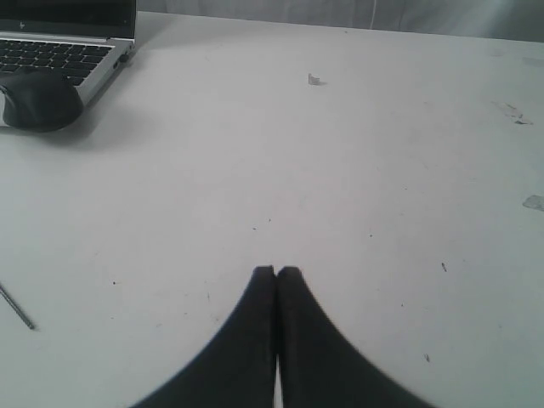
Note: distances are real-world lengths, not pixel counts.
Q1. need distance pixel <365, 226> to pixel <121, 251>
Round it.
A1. Approx. 7in

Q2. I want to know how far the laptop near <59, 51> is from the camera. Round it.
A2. Approx. 19in

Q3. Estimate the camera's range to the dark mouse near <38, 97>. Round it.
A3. Approx. 14in

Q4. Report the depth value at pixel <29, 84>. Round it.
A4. Approx. 14in

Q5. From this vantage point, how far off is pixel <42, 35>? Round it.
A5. Approx. 21in

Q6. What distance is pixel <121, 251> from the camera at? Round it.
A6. Approx. 11in

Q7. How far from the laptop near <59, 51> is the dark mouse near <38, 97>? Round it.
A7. Approx. 6in

